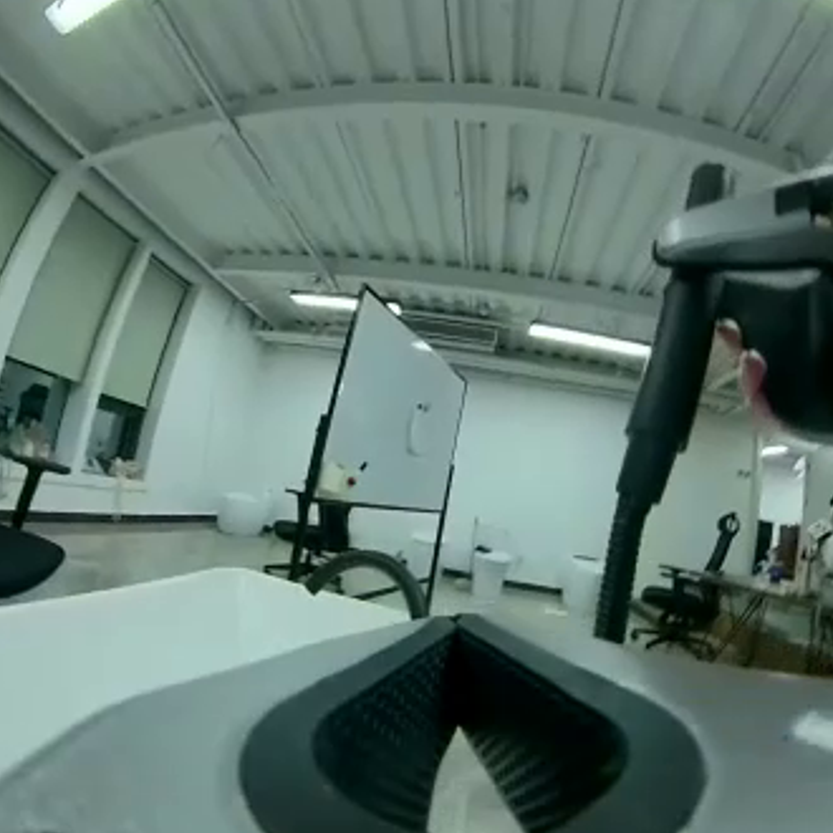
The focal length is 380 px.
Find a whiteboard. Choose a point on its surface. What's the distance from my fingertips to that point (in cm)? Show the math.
Where the fingertips would meet: at (474, 611), depth ≈ 11.0 cm
Whiteboard: at (397, 395), depth ≈ 177.1 cm
Forward = object depth − fingertip depth = 177.1 − 11.0 = 166.1 cm
Right of the fingertips ≈ -24.4 cm
Down from the fingertips ≈ -24.7 cm
Distance = √(forward² + right² + down²) = √(166.1² + (-24.4)² + (-24.7)²) = 169.7 cm
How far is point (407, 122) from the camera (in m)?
1.783
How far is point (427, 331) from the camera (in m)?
4.016
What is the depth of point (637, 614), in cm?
343.4
